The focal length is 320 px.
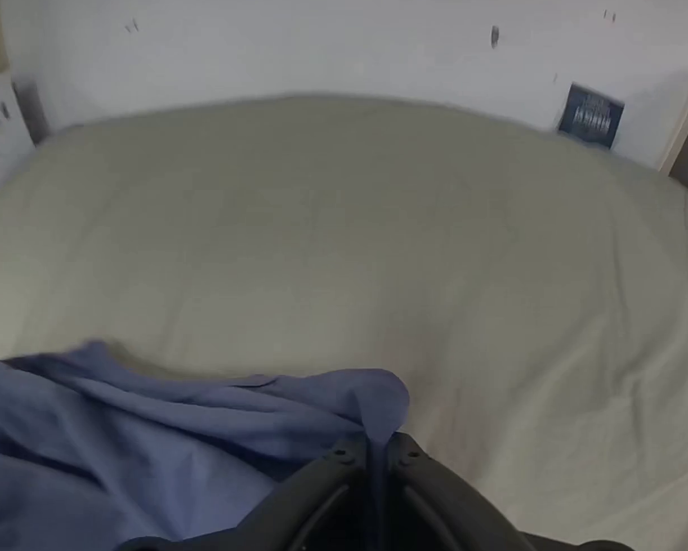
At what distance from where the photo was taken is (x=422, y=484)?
0.227 feet

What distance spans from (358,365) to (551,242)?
0.870 ft

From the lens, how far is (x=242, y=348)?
0.243m

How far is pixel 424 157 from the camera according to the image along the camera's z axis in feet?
1.481

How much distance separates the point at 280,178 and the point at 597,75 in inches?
30.96

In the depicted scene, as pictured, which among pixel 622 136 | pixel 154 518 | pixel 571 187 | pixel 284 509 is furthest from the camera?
pixel 622 136

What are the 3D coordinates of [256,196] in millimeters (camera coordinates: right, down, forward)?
(-110, -99, 385)

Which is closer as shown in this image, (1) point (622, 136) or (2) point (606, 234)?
(2) point (606, 234)

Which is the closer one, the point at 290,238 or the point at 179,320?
the point at 179,320

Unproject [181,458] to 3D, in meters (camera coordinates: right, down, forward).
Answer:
(-0.102, 0.107, 0.158)

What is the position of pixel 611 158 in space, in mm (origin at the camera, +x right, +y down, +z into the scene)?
(619, -296, 544)

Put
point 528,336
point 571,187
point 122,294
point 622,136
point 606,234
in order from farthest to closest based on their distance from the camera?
1. point 622,136
2. point 571,187
3. point 606,234
4. point 122,294
5. point 528,336

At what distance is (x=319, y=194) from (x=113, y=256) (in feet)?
0.869

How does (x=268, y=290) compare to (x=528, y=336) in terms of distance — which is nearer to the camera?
(x=528, y=336)

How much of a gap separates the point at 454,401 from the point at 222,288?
0.222 meters

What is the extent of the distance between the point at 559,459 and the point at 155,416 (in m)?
0.284

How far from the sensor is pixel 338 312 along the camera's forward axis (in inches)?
10.35

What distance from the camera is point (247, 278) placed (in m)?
0.292

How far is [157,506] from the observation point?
14.3 centimetres

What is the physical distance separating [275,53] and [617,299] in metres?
0.861

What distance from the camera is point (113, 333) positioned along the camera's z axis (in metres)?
0.254

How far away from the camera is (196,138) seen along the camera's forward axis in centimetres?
54.8

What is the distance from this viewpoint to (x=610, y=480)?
14.7 cm
